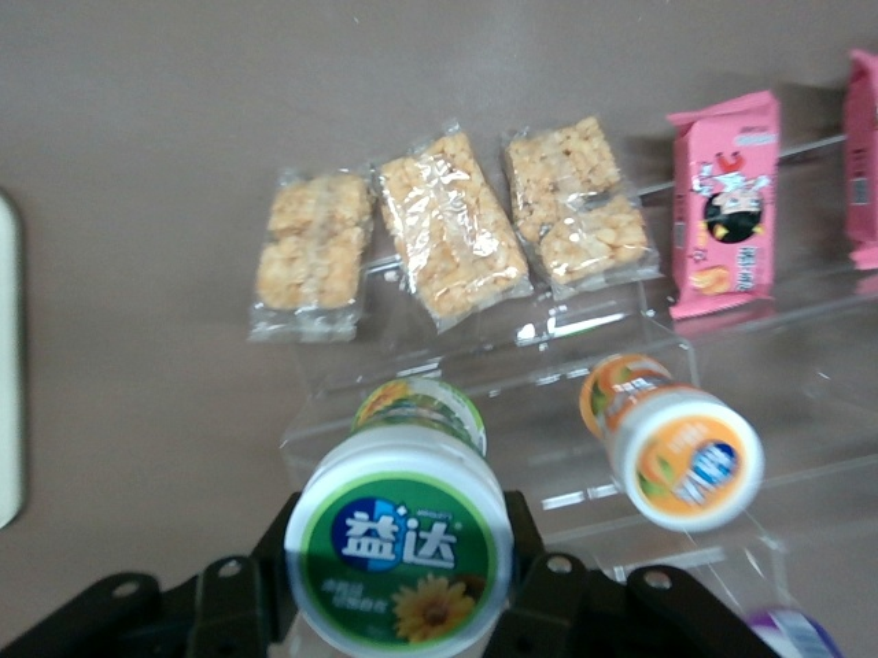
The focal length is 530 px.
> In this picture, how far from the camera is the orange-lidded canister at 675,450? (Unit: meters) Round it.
0.21 m
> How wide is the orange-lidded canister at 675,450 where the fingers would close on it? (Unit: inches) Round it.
2 in
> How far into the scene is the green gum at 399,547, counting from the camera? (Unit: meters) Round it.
0.12 m
